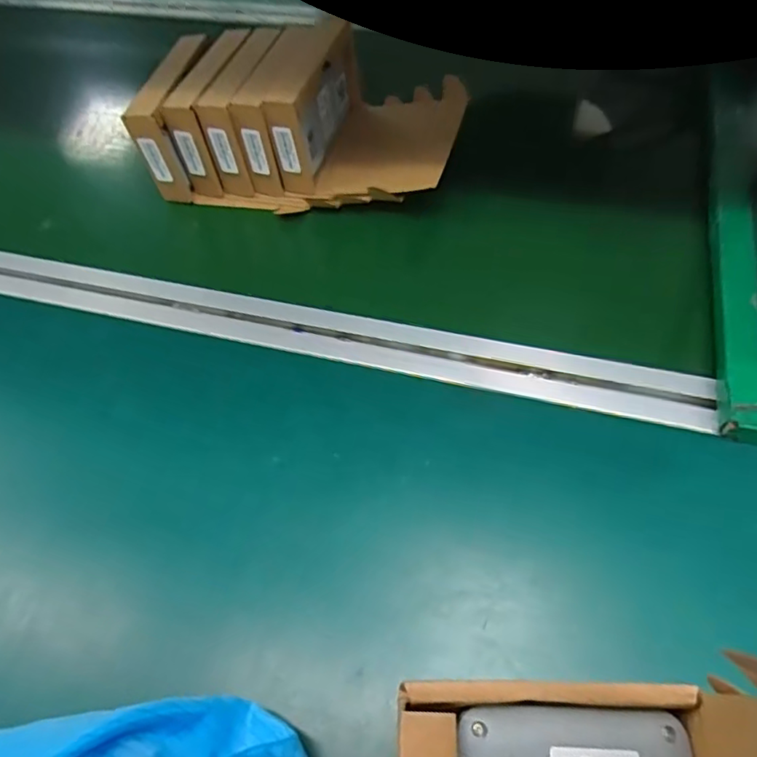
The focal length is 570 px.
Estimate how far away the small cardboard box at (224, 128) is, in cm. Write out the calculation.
Endpoints: (257, 28), (232, 195)
True span: about 14.0 cm
Apparent span = sqrt((257 - 232)^2 + (195 - 28)^2) = 169 px
Depth = focal length * true span / apparent span = 570 * 14.0 / 169 = 47.2 cm
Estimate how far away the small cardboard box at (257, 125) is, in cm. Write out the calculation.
Endpoints: (287, 27), (266, 195)
True span: about 13.9 cm
Apparent span = sqrt((287 - 266)^2 + (195 - 27)^2) = 169 px
Depth = focal length * true span / apparent span = 570 * 13.9 / 169 = 46.9 cm
